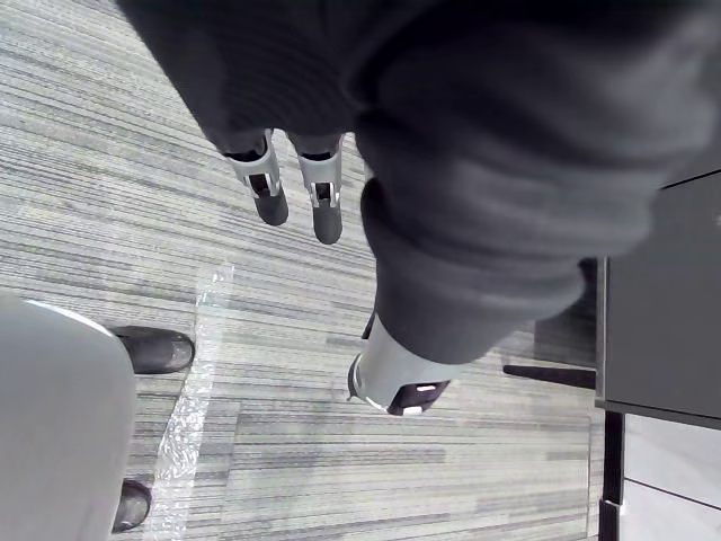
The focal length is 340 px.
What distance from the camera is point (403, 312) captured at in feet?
0.357

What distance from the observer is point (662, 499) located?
885 millimetres

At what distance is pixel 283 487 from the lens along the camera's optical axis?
1.974 feet

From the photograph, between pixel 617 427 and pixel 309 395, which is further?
pixel 617 427

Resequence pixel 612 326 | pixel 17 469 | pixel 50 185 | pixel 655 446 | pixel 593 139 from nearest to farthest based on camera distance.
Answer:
pixel 593 139 → pixel 17 469 → pixel 50 185 → pixel 612 326 → pixel 655 446

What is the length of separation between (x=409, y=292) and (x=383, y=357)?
0.058 meters

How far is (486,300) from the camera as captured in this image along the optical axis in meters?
0.089

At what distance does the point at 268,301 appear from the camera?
0.603 m

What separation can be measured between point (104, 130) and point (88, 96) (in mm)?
54

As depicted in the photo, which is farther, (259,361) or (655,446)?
(655,446)

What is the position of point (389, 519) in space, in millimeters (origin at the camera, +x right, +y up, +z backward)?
(41, -482, -690)

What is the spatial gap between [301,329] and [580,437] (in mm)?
904

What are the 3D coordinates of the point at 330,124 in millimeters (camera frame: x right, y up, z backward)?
(-10, 41, -90)

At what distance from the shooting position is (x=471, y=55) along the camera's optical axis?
0.156 feet

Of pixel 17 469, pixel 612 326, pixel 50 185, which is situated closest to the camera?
pixel 17 469

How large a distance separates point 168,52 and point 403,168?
6.3cm

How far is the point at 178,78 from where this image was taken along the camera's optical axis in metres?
0.087

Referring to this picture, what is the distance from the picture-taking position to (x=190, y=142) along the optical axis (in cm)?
56.8

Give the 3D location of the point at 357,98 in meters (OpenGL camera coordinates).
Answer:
(-0.002, 0.036, -0.066)

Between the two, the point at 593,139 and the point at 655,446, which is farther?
the point at 655,446

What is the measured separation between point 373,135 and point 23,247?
0.623 metres

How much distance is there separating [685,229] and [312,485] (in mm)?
767

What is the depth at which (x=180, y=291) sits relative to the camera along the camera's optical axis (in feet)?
1.795
